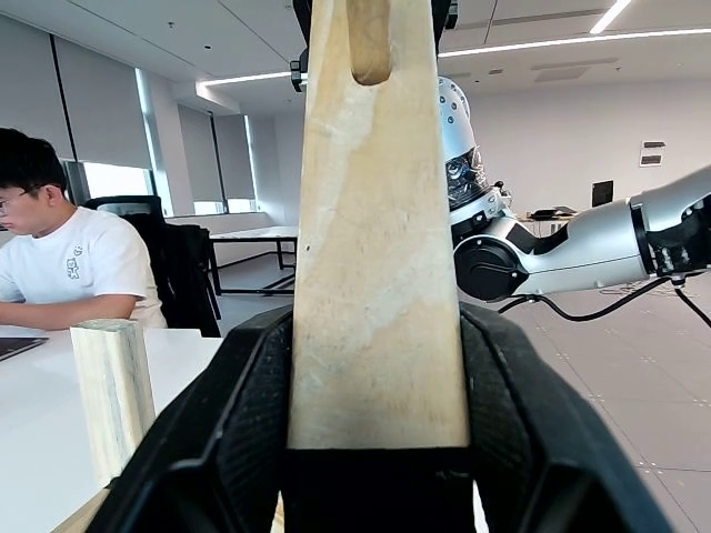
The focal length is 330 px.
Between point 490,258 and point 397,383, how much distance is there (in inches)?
10.88

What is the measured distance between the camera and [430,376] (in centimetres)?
7.1

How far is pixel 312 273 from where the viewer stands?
79 millimetres

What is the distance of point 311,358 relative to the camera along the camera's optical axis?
0.244ft

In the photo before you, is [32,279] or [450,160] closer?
[450,160]

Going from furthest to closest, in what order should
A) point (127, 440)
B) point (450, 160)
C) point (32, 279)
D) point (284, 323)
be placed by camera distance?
1. point (32, 279)
2. point (450, 160)
3. point (127, 440)
4. point (284, 323)

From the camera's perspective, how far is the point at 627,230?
0.284 m

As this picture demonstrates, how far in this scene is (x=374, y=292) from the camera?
0.077m

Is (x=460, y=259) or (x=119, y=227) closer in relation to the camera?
(x=460, y=259)

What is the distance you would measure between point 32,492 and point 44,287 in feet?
2.748

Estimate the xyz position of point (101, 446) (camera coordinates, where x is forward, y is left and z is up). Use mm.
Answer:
(214, 169, -101)

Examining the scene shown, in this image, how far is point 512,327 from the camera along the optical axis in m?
0.070

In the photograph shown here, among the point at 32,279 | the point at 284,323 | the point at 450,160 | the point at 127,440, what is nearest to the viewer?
the point at 284,323

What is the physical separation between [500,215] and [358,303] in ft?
0.926

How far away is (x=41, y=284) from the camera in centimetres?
96.7

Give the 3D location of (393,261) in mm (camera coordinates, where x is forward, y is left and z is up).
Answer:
(78, -6, 6)

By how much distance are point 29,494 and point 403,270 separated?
0.548 metres

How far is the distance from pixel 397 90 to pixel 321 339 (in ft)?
0.213

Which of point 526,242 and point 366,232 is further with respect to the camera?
point 526,242

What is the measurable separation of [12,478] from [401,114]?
605 mm

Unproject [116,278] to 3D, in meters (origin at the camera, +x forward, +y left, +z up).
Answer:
(0.959, 0.715, 0.028)

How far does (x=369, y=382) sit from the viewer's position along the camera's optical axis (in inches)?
2.81

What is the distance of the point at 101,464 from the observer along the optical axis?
215 millimetres
